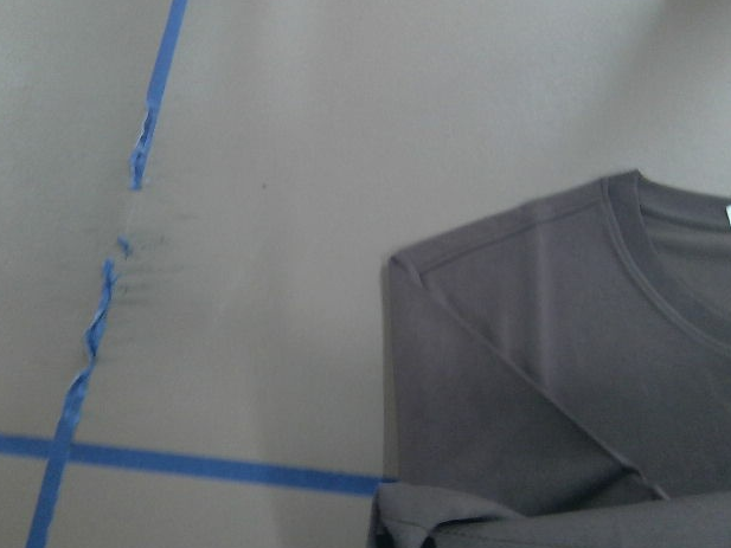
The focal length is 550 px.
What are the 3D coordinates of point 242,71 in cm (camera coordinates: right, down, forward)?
(-7.9, -12.9, 35.2)

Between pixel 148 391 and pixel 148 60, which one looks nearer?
pixel 148 391

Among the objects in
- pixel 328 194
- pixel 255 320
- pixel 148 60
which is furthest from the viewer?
pixel 148 60

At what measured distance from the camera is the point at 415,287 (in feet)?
1.027

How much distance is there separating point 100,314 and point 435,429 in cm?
19.1

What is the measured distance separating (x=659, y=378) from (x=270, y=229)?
233mm

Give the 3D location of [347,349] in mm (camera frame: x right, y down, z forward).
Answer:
(-10, 41, 301)

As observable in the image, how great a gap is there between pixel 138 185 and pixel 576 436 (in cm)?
28.3

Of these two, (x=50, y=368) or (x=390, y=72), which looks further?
(x=390, y=72)

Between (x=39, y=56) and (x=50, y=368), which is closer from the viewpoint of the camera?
(x=50, y=368)

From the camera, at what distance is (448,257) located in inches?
12.57

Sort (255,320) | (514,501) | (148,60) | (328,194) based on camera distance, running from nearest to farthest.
(514,501) < (255,320) < (328,194) < (148,60)

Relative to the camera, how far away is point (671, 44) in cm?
37.7

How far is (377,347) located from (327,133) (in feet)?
0.449

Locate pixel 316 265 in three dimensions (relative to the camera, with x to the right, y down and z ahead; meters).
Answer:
(-0.028, -0.005, 0.315)

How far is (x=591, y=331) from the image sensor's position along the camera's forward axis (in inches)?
12.15

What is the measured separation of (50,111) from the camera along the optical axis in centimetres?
33.6

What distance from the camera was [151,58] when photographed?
35.2 cm

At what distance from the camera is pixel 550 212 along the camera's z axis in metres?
0.331

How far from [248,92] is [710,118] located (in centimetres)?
30.0

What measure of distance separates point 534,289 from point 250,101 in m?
0.208

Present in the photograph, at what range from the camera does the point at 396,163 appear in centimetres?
33.8

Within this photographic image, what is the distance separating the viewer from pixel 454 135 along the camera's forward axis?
34.6 cm
